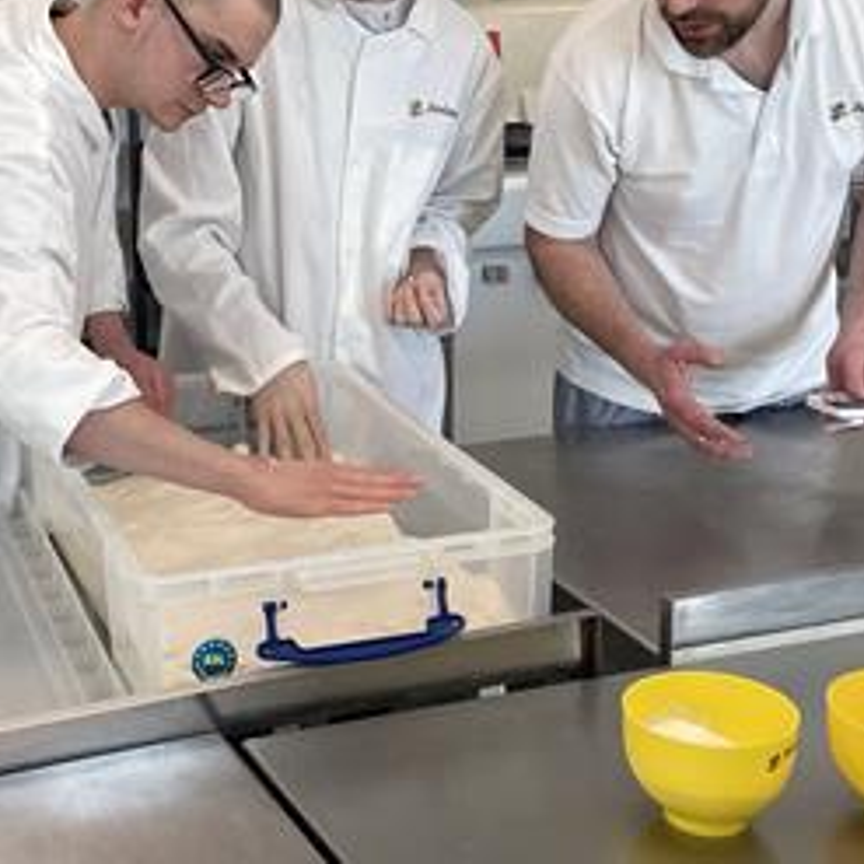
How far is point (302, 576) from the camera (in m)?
1.329
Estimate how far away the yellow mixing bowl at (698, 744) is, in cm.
112.0
